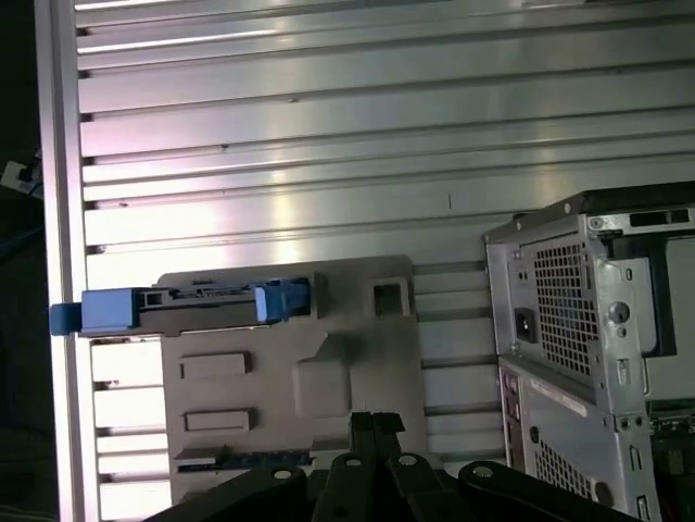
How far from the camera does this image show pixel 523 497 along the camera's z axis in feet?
0.334

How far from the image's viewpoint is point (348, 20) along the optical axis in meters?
0.380

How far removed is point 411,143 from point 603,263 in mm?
216

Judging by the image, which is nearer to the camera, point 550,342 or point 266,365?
point 550,342

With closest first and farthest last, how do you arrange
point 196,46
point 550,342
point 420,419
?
1. point 550,342
2. point 420,419
3. point 196,46

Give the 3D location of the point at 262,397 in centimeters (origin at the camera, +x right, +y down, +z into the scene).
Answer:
(-6.9, 11.0, 36.0)

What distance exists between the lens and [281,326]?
36.2cm

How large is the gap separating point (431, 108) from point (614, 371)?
0.263m

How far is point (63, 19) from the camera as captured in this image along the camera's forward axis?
1.276 ft

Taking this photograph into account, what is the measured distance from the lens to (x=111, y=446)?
1.222ft

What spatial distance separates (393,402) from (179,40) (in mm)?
370

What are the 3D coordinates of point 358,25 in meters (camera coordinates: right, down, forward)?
(0.012, -0.213, 0.380)

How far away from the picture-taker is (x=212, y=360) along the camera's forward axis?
0.354 metres

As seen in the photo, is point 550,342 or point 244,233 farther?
point 244,233

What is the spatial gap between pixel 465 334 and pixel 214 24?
1.157ft

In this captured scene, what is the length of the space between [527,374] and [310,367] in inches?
6.30

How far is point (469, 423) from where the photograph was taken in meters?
0.362

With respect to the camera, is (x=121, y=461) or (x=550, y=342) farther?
(x=121, y=461)

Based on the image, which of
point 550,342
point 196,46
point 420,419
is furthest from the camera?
point 196,46

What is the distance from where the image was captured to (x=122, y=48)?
38.8cm

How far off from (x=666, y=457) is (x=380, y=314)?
25.1 centimetres

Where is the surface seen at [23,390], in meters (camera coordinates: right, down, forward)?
(-0.889, 0.346, 1.179)

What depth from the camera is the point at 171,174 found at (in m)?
0.382
